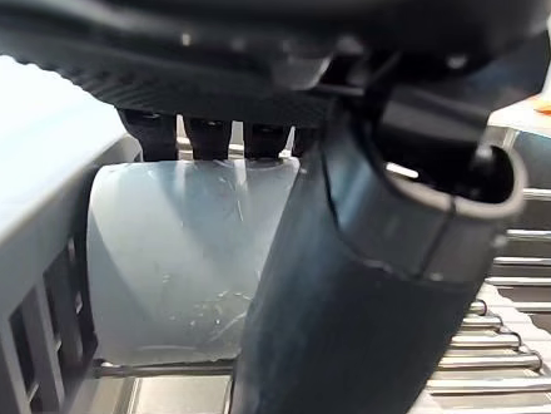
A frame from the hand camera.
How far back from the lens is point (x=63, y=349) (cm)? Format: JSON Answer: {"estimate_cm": 10.8}
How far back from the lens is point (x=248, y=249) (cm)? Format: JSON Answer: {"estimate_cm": 10.3}
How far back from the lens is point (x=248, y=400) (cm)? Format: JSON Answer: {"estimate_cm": 7.3}
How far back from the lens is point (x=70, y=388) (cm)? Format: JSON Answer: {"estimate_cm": 11.3}
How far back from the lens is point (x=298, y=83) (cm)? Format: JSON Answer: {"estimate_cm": 5.7}
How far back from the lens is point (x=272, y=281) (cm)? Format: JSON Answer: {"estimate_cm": 6.6}
